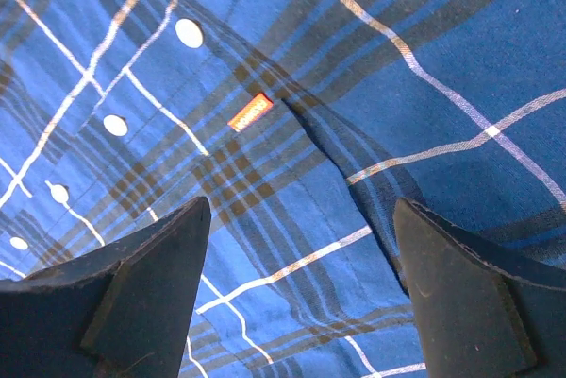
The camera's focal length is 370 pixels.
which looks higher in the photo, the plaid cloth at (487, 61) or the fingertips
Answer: The plaid cloth at (487, 61).
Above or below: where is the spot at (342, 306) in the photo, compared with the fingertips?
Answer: Below.
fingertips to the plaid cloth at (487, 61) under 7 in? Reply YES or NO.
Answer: YES.
